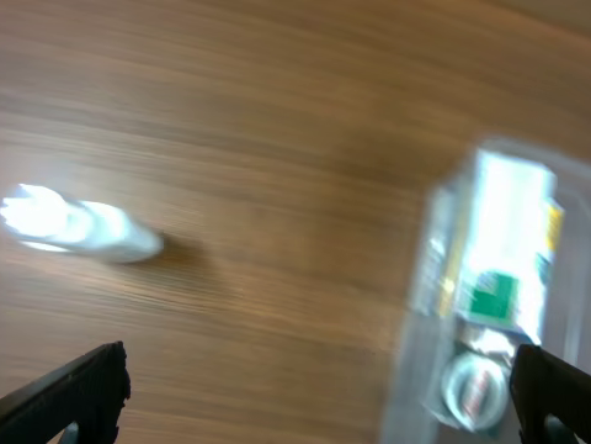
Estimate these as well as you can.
(1) How far the fingers are from the bottle (mm)? Roughly is fine.
Solution: That's about 191 mm.
(2) How far the fingers are from the container at x=582, y=315 (mm)? Roughly is fine.
Solution: That's about 398 mm.
